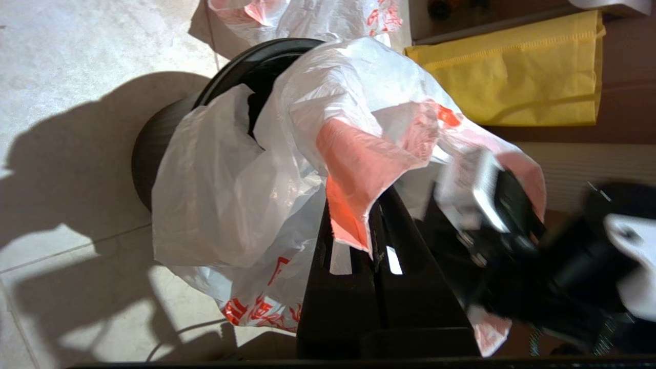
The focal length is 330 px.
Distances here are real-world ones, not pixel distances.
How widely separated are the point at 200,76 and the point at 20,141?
237 mm

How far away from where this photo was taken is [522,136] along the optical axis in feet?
2.717

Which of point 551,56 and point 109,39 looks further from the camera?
point 551,56

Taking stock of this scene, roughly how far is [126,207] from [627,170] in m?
0.818

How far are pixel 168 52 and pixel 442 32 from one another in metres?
0.601

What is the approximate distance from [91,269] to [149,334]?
0.132m

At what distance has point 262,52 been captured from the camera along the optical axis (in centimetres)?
27.3

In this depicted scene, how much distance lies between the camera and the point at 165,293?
0.509 m

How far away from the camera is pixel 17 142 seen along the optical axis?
385 millimetres

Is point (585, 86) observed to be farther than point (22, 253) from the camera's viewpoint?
Yes

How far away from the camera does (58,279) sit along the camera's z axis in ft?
1.368

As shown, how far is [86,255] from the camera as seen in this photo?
17.19 inches

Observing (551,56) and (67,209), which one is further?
(551,56)

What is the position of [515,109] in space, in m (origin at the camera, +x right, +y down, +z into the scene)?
(0.378, -0.159, 0.675)

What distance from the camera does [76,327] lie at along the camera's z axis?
435 millimetres

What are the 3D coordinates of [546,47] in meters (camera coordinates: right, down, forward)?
(0.398, -0.256, 0.608)

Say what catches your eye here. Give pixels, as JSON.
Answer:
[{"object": "bin", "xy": [169, 128]}, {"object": "yellow cloth bag", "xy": [517, 72]}]

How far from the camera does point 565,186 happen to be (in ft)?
2.147
